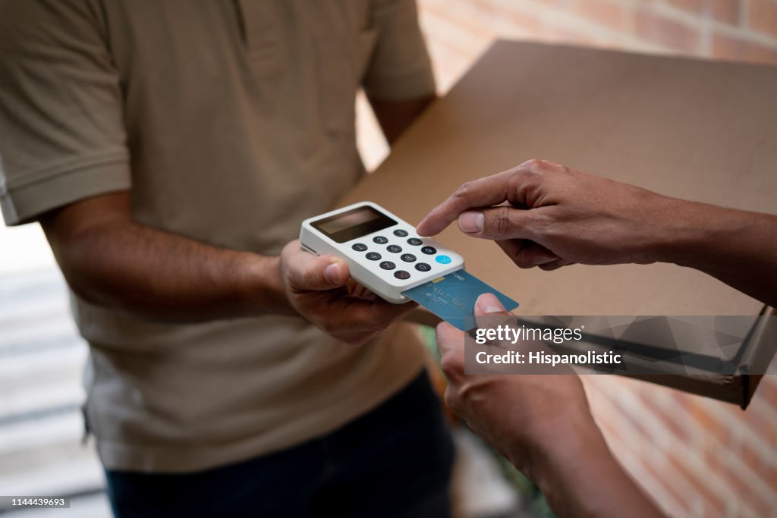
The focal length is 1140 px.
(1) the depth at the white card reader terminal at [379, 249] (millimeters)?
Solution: Close to 828 millimeters.
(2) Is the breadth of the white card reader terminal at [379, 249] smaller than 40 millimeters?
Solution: no
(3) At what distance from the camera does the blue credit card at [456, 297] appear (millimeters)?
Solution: It's roughly 787 millimeters from the lens.
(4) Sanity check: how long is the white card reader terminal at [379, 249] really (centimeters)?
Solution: Roughly 11.9 centimeters at its longest.
